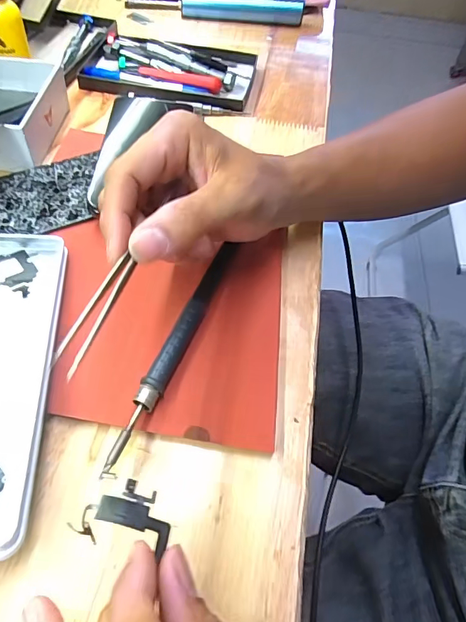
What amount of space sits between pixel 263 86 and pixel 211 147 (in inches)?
10.47

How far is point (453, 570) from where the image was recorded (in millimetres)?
361

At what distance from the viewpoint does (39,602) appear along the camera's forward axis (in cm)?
17.1

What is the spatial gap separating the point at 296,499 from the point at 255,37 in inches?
20.65

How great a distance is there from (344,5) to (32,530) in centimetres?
216.2

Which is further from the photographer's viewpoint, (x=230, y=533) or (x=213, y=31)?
(x=213, y=31)

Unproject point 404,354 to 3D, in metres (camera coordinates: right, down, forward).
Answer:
(0.157, 0.036, 0.429)

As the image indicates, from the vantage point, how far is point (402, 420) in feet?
1.41

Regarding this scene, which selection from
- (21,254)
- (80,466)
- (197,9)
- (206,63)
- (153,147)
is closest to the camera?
(153,147)

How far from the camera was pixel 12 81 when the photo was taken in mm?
348

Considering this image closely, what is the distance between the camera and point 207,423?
9.43 inches

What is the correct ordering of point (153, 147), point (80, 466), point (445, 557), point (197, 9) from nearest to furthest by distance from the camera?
point (153, 147) → point (80, 466) → point (445, 557) → point (197, 9)

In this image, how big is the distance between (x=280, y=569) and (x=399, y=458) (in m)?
0.27

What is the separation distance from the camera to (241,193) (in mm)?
210

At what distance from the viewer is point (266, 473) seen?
0.772 feet

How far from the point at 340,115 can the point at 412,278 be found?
1178 mm

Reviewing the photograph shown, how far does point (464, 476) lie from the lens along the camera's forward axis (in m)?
0.38

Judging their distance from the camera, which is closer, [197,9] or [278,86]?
[278,86]

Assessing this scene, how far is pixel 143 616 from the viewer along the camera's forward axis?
0.450ft

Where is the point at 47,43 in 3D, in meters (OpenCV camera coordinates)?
(-0.221, -0.319, 0.449)

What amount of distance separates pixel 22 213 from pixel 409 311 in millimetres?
378

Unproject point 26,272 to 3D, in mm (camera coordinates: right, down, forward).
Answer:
(-138, -26, 266)

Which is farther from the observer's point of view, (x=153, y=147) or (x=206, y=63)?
(x=206, y=63)
